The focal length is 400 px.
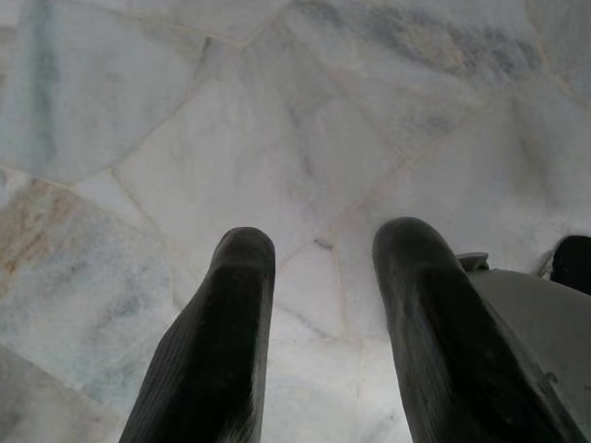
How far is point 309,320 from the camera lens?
0.646 metres

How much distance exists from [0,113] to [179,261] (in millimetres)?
407

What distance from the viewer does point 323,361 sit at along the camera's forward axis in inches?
25.40

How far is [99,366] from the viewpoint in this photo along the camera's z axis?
0.689m

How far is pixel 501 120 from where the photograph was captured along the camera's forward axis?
0.596 meters

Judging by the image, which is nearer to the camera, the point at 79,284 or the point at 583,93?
the point at 583,93

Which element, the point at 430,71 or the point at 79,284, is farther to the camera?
the point at 79,284

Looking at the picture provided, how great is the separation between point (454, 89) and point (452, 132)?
0.206 feet

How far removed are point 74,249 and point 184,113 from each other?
29.9 centimetres

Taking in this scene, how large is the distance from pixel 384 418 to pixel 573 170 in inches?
18.58

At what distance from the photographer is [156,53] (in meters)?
0.660

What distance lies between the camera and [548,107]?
0.587 metres

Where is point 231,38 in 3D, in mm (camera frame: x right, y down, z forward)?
(-101, -289, 643)

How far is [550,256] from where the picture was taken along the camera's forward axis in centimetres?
59.2

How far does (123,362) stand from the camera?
0.683 m

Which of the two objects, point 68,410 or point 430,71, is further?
point 68,410

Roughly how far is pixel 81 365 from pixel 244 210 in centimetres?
39.3

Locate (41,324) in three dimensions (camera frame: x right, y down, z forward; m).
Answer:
(-0.441, 0.180, 0.702)

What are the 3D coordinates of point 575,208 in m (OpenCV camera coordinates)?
(0.409, -0.019, 0.585)

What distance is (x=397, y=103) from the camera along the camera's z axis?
0.615m

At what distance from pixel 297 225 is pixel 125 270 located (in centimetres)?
30.0
